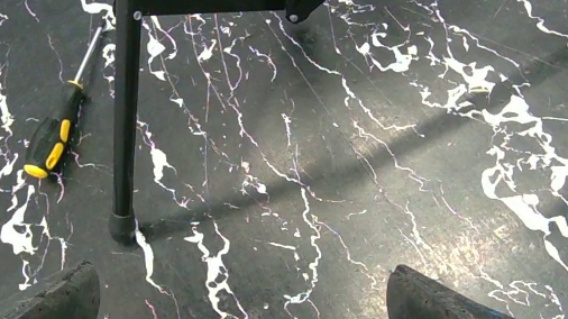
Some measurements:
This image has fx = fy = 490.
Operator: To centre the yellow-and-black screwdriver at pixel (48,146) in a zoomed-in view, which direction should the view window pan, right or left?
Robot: left
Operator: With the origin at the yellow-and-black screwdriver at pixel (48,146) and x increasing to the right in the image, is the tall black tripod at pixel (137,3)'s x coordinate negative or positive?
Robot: positive
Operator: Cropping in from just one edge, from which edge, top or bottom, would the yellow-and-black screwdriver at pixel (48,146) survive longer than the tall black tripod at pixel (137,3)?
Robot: top
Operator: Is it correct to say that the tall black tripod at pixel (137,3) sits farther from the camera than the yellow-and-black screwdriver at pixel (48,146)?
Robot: no
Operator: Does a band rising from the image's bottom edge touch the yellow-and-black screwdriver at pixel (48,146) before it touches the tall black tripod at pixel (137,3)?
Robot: yes
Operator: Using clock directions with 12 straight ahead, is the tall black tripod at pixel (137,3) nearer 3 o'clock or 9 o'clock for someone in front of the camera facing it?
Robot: 3 o'clock
